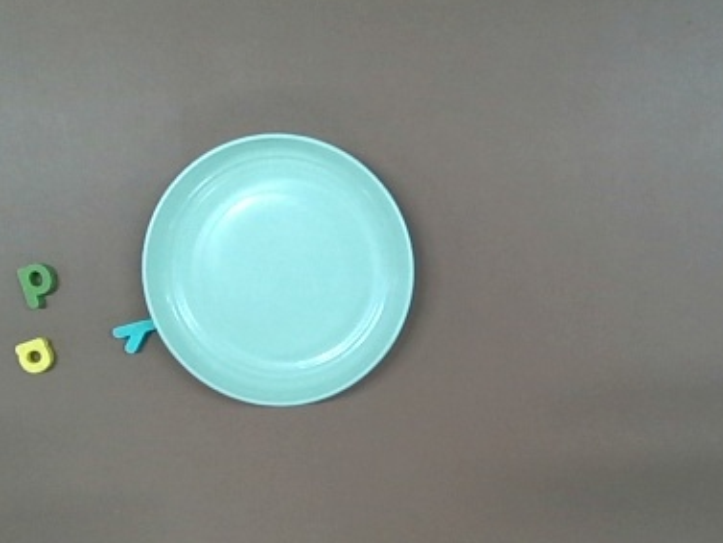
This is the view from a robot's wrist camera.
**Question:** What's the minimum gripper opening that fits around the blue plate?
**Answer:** ~19.8 centimeters

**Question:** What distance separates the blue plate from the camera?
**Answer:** ~55.8 centimeters

